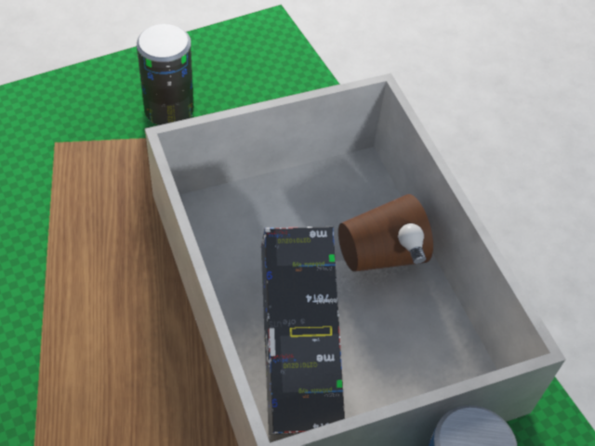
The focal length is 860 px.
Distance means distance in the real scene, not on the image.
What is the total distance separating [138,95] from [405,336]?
490 millimetres

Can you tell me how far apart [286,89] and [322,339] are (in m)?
0.458

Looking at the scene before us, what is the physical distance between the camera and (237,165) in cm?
104.7

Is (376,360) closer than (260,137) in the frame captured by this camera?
Yes

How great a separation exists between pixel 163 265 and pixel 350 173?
266 mm

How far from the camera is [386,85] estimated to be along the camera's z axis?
1.028 m

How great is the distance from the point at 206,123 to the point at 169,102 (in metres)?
0.135

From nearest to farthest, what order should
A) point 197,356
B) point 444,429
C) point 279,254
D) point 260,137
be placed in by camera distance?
point 444,429 → point 279,254 → point 197,356 → point 260,137

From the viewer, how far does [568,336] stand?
171.4 cm

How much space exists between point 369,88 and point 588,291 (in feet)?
3.149

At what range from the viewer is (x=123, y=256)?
39.19 inches

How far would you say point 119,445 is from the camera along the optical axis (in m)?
0.861

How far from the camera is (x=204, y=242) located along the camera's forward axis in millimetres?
1011

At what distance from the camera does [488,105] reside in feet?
6.837

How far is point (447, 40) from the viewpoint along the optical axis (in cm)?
221.5

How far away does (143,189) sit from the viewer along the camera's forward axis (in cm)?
105.7

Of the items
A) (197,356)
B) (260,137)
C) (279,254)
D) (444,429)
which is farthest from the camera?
(260,137)

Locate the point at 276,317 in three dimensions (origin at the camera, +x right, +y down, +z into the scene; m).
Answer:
(-0.020, 0.090, 0.827)

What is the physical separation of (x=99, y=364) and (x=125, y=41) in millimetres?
1392

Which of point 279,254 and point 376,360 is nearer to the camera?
point 279,254

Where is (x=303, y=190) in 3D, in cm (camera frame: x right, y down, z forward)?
(0.7, -4.1, 106.7)

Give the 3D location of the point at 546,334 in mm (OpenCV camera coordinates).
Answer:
(236, 106, 829)
